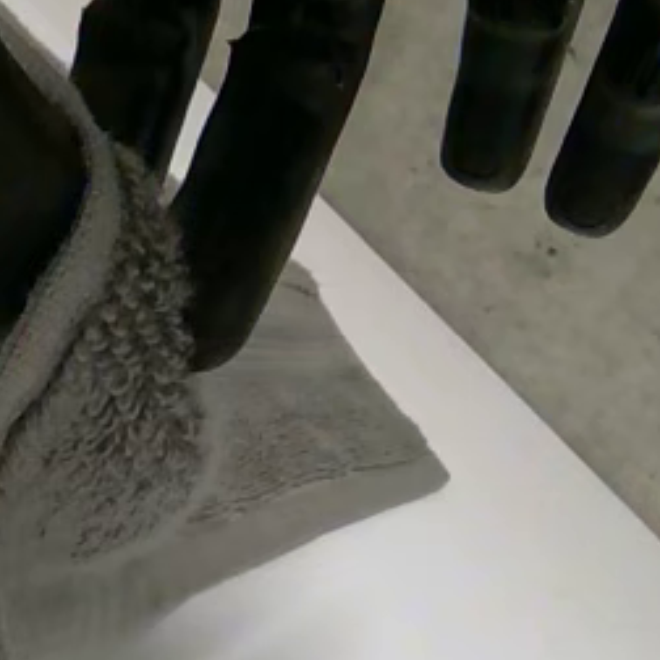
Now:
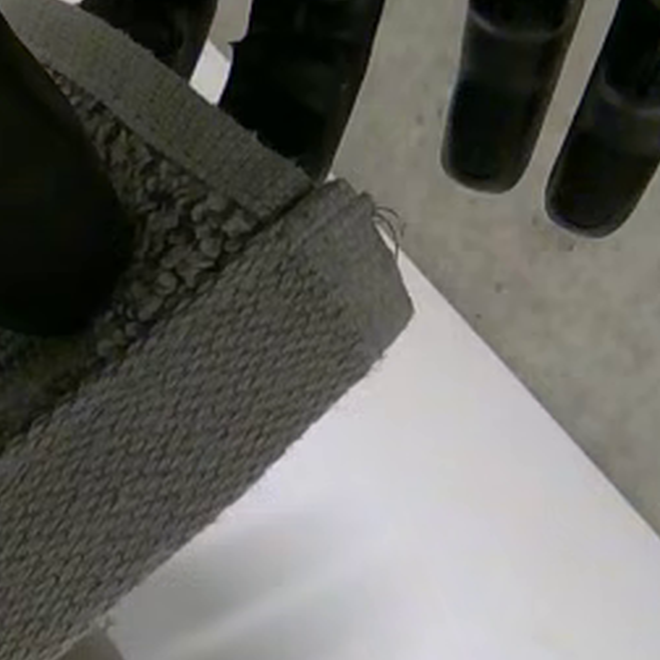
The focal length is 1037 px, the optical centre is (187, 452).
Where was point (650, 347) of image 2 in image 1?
[619, 355]
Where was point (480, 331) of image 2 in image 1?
[474, 347]
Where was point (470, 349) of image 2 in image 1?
[468, 363]
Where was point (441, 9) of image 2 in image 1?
[428, 74]
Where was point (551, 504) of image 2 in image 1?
[548, 490]
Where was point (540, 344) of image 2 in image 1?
[526, 356]
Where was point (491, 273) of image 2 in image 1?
[481, 297]
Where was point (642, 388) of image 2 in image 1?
[614, 390]
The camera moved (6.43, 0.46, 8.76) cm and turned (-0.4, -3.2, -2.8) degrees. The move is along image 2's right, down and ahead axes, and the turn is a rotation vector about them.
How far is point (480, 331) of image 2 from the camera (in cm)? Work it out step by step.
Same point in image 1: (474, 347)
Lens distortion: small
Corrected for the turn = (474, 347) rotated by (0.4, 3.2, 2.8) degrees = (543, 354)
Parallax in x = 543 - 480 = 63 px
Pixels from centre = 543 - 187 = 356 px
Depth = (focal length · move right - pixels from centre · move ahead) / parallax = (1037 · 6.43 - 356 · 8.76) / 63 = (6667.91 - 3118.56) / 63 = 3549.35 / 63 = 56.3 cm
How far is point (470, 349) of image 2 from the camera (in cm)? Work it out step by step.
Same point in image 1: (468, 363)
Lens distortion: small
Corrected for the turn = (468, 363) rotated by (0.4, 3.2, 2.8) degrees = (536, 370)
Parallax in x = 536 - 470 = 66 px
Pixels from centre = 536 - 187 = 349 px
Depth = (focal length · move right - pixels from centre · move ahead) / parallax = (1037 · 6.43 - 349 · 8.76) / 66 = (6667.91 - 3057.24) / 66 = 3610.67 / 66 = 54.7 cm
